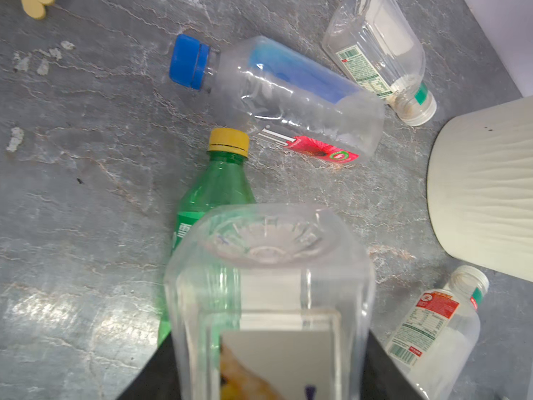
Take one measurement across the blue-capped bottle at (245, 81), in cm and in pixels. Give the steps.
Actual span ≈ 17.8 cm
Edges: (172, 53), (381, 134)
Span in the image = sqrt((381 - 172)^2 + (134 - 53)^2) = 224 px
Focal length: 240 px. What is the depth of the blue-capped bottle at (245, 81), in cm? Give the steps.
Distance = focal length * actual span / span in the image = 240 * 17.8 / 224 = 19.1 cm
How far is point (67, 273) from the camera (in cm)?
16.9
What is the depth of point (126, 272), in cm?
18.5
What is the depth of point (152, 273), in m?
0.19
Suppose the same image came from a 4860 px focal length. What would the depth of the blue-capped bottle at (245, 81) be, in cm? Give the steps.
Distance = focal length * actual span / span in the image = 4860 * 17.8 / 224 = 386.2 cm
